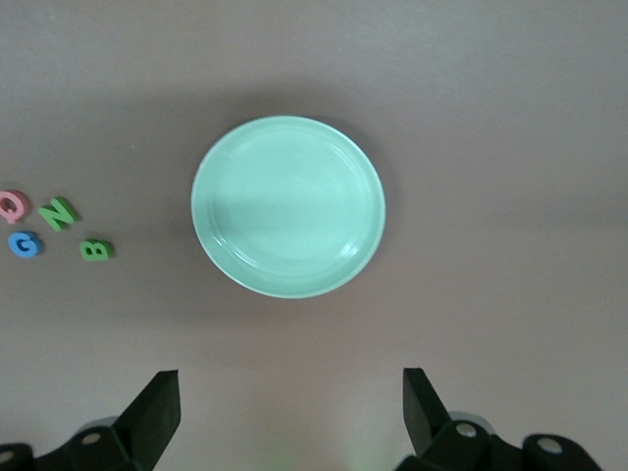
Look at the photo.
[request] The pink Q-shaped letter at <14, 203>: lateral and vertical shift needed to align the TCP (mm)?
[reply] left: 326, then up: 67
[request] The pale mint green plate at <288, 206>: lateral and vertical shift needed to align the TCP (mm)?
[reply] left: 16, then up: 63
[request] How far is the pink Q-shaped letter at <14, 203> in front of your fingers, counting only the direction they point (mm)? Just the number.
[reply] 272
